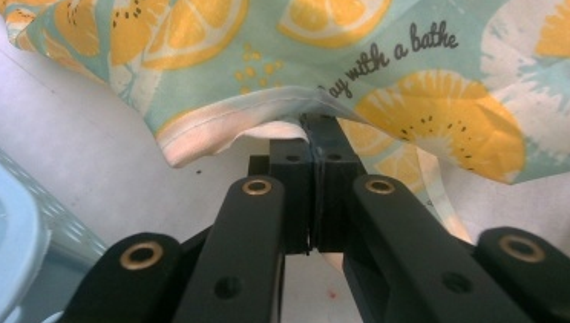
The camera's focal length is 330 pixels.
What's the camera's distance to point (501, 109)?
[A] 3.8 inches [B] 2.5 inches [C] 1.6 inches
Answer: A
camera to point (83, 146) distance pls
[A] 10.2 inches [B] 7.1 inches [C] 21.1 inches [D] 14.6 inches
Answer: B
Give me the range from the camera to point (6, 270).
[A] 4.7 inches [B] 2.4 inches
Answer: B
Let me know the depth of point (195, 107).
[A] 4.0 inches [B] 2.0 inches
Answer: A
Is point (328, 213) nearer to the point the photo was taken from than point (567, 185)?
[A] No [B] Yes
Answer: B
